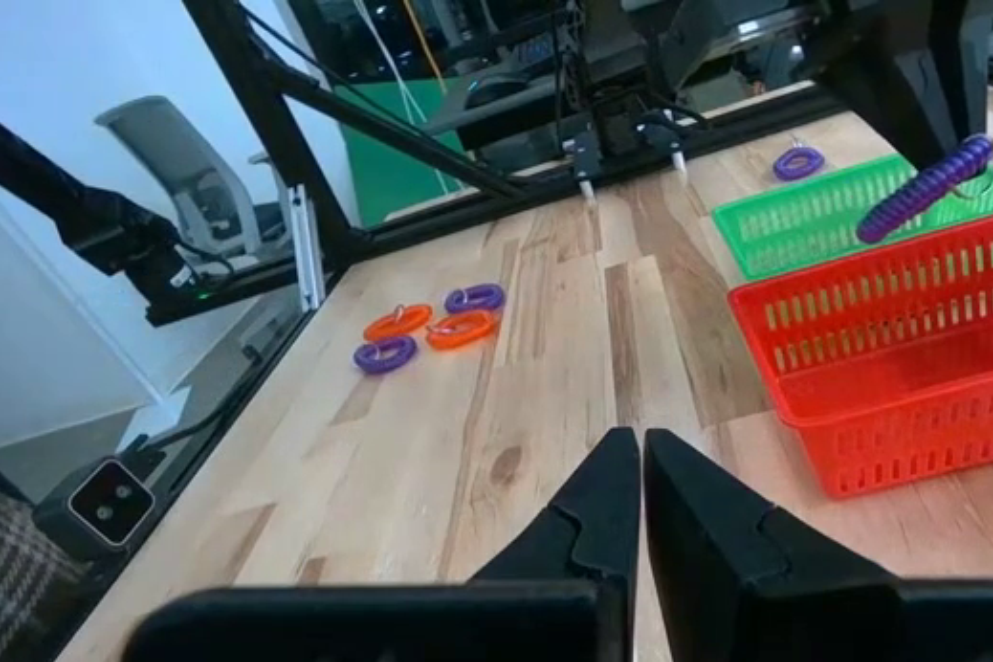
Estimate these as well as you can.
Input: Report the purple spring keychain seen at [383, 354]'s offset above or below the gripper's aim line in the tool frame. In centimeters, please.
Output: The gripper's vertical error to the purple spring keychain seen at [383, 354], expressed in its own frame, is 13.4 centimeters down.
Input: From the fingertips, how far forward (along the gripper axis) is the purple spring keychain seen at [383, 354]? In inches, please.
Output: Approximately 15.4 inches.
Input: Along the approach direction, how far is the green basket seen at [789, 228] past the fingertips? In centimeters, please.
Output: Roughly 31.0 centimeters ahead of the tips.
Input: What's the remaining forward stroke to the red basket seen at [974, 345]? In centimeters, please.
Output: 20.2 centimeters or so.
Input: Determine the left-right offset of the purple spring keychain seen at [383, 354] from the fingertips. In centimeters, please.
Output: 17.9 centimeters to the left to line up with the purple spring keychain seen at [383, 354].
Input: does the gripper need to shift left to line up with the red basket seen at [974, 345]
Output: No
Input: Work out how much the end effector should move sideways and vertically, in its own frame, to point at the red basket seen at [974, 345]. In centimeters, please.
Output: To line the gripper up with the red basket seen at [974, 345] in its own frame, it should move 19.1 centimeters to the right and 5.5 centimeters down.
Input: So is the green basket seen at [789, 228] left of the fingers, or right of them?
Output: Should be right.
